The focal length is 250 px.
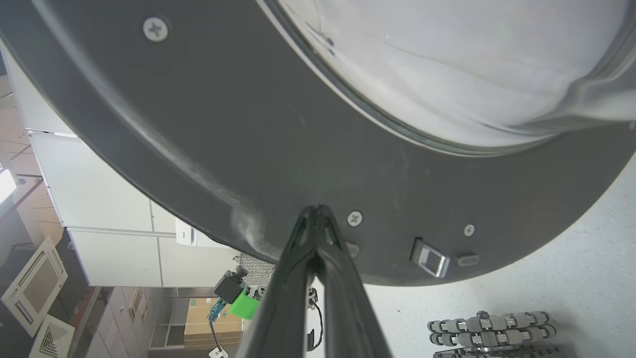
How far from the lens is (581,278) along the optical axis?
0.352 metres

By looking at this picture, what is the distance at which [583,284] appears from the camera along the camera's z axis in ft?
1.138

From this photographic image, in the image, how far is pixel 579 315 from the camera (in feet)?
1.118

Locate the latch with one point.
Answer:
[429,258]

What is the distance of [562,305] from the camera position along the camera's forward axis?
1.136ft

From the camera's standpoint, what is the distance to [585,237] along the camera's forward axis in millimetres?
369
